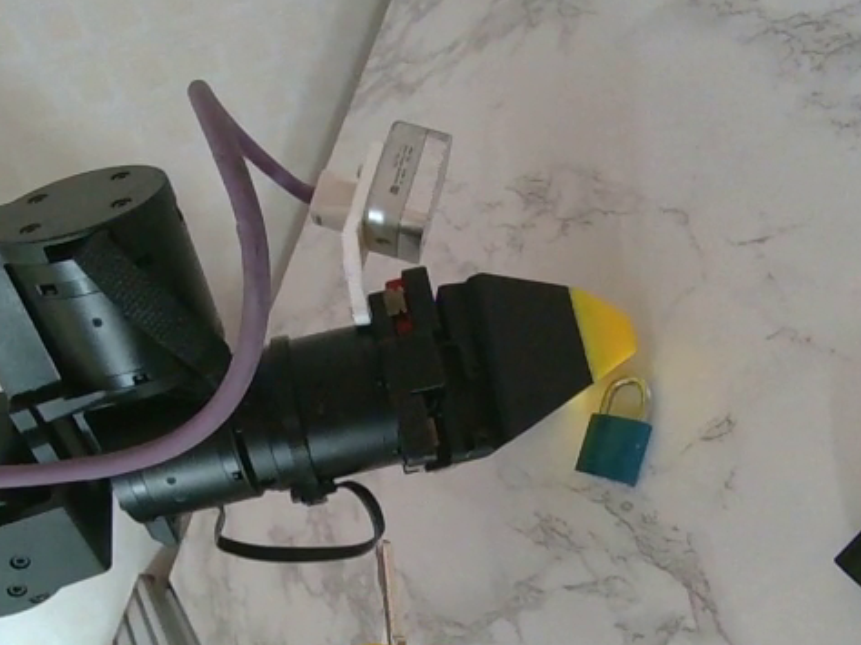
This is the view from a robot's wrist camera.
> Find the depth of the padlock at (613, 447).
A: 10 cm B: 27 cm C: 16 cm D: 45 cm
B
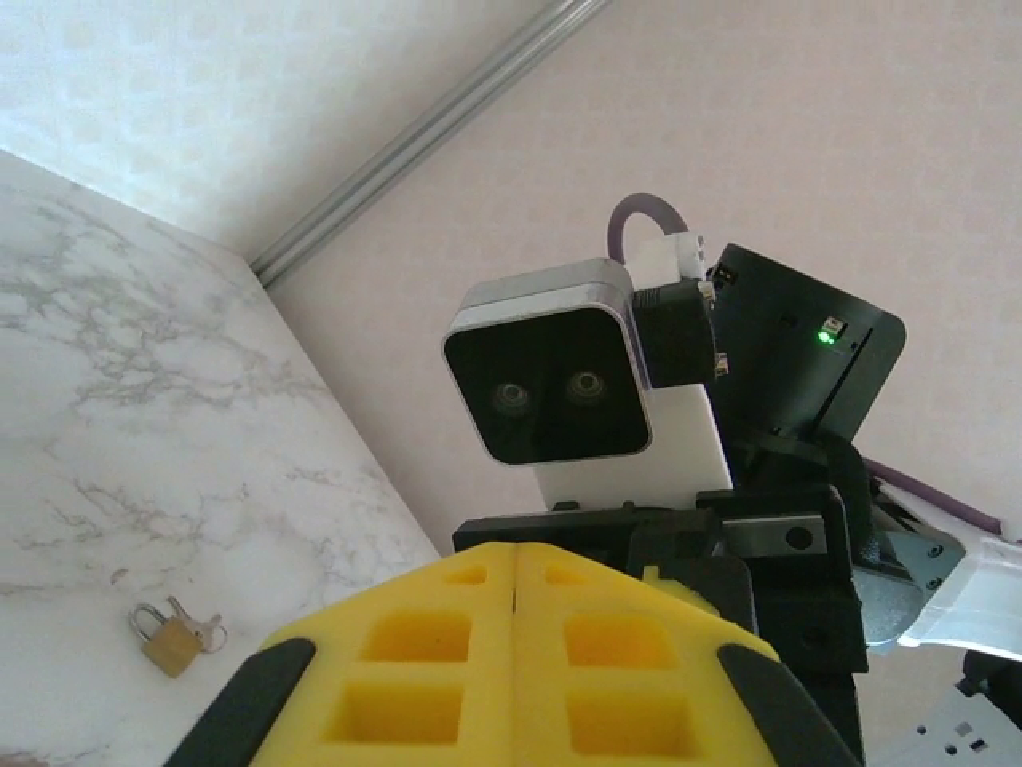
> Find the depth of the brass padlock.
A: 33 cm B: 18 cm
A
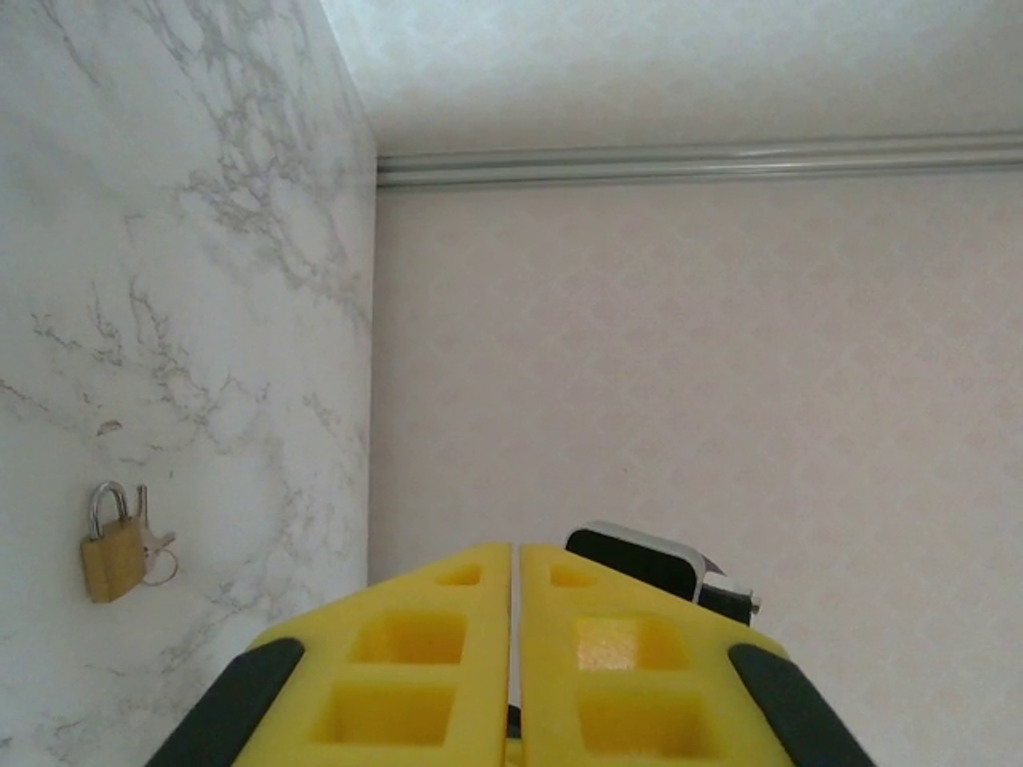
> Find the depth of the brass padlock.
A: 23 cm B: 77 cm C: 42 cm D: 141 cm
A
